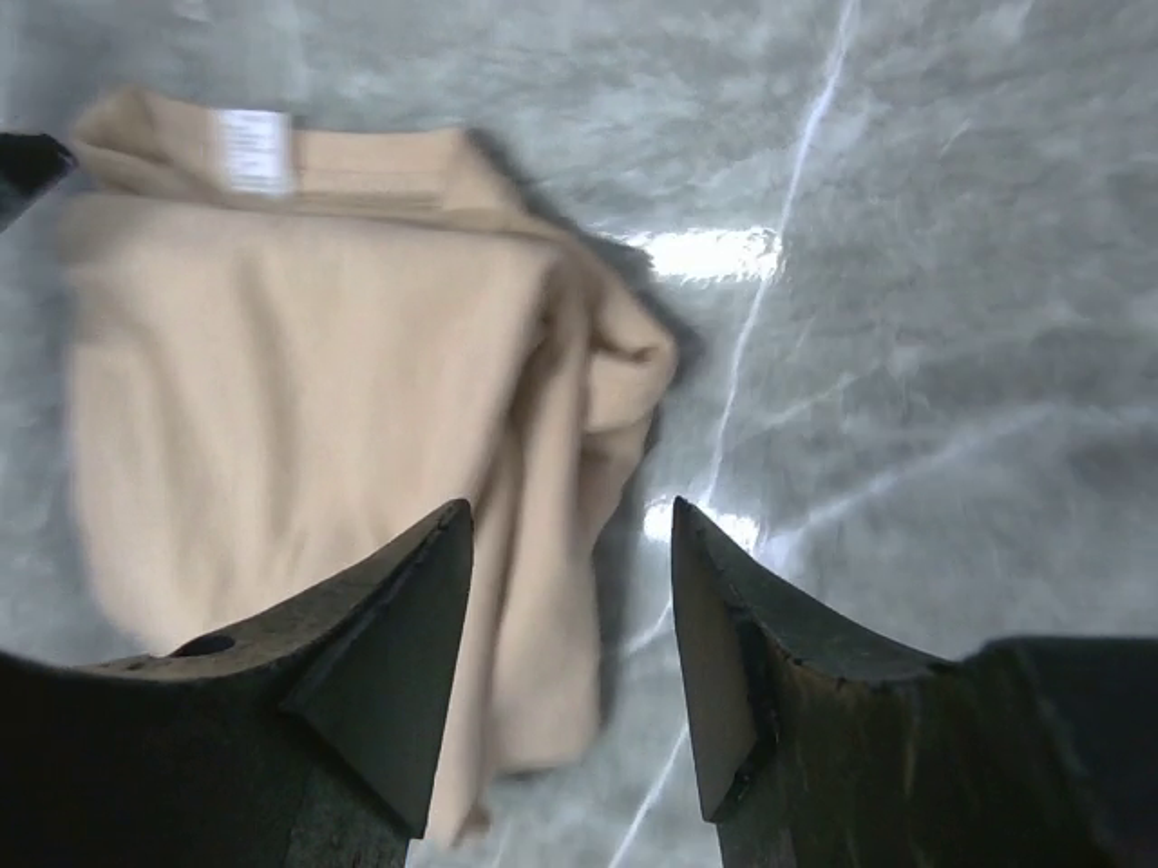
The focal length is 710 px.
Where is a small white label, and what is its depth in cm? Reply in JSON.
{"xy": [256, 136], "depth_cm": 26.0}
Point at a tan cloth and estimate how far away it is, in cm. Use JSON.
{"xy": [322, 362], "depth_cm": 24.7}
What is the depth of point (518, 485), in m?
0.22
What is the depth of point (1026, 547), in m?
0.18
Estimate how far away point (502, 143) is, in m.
0.22
